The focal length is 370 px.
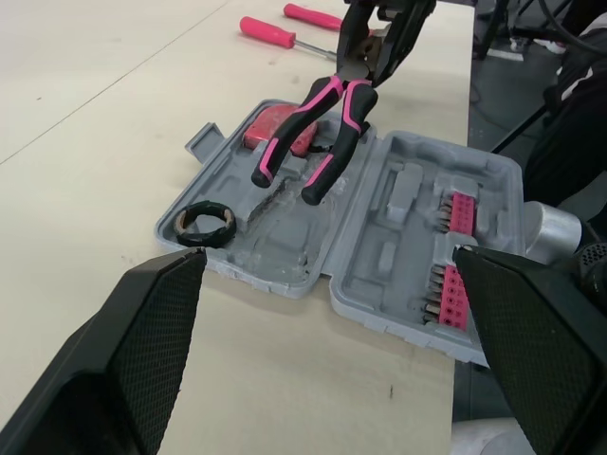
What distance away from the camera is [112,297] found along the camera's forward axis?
0.068 metres

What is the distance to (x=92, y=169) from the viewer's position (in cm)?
32.9

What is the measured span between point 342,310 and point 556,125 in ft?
2.894

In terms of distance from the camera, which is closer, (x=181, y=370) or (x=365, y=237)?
(x=181, y=370)

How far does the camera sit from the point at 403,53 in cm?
27.8

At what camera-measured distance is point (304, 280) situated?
0.253 metres

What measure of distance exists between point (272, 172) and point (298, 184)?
0.072 meters

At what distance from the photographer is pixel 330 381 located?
21.4 cm

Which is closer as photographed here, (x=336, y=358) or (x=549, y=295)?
(x=549, y=295)

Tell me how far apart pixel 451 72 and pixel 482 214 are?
281 millimetres

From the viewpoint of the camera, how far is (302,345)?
227mm

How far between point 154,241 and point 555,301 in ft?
0.864

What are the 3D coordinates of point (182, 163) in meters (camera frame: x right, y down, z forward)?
(-0.110, -0.060, 0.339)

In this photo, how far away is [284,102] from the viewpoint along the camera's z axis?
1.224 feet

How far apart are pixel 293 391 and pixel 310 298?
6.1 centimetres

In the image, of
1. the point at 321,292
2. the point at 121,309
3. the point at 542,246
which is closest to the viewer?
the point at 121,309

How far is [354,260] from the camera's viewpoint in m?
0.256

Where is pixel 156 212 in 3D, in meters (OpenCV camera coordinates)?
(-0.117, -0.013, 0.297)

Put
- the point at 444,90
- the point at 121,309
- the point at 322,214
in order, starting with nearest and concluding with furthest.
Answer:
the point at 121,309
the point at 322,214
the point at 444,90

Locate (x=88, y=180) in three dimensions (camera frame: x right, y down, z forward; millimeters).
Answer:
(-184, -42, 318)

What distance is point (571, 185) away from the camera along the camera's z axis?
857 mm

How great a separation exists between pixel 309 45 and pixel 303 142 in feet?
0.795

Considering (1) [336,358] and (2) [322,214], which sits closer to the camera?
(1) [336,358]
